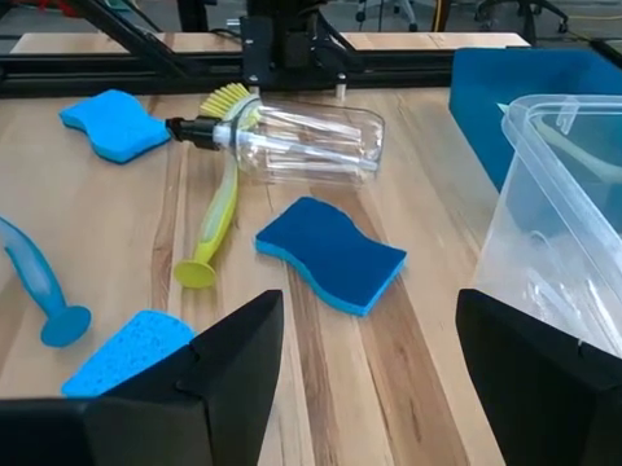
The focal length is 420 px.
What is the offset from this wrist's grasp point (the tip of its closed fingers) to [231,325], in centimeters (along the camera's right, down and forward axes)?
(-3.3, 0.0, -2.5)

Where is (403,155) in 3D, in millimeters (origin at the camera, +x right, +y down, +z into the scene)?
(99, -82, 441)

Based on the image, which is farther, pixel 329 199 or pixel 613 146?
pixel 329 199

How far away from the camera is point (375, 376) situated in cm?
26.9

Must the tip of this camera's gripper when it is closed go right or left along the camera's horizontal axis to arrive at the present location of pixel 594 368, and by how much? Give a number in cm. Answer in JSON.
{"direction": "right", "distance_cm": 2.6}

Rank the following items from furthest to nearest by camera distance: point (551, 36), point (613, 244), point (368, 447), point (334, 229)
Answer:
point (551, 36) > point (334, 229) > point (368, 447) > point (613, 244)

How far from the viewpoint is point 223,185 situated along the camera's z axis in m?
0.37

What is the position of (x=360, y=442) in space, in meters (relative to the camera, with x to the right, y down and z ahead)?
(0.029, 0.121, 0.241)

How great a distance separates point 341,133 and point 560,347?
1.079 feet

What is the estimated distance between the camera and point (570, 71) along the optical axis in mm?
504

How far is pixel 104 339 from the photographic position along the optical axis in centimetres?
28.4

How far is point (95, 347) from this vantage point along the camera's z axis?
0.921 ft

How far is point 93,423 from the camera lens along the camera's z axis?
0.119 feet

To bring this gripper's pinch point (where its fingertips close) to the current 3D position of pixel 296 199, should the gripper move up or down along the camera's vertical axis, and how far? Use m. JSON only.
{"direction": "up", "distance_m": 0.049}

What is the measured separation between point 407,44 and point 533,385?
636mm

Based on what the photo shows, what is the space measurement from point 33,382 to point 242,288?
13.9cm

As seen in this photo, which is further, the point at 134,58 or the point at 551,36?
the point at 551,36

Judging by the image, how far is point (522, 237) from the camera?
256 millimetres

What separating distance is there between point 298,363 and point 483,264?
15.5 cm

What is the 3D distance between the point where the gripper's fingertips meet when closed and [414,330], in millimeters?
200

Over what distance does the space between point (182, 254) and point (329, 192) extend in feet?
0.47

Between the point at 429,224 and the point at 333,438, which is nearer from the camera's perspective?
the point at 333,438

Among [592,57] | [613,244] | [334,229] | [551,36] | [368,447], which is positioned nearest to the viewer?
[613,244]

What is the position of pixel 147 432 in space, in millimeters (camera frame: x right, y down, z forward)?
(-17, 21, 44)

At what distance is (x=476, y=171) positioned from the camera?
42.7cm

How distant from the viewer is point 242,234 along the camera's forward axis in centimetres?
35.5

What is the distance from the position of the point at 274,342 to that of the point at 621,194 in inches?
11.60
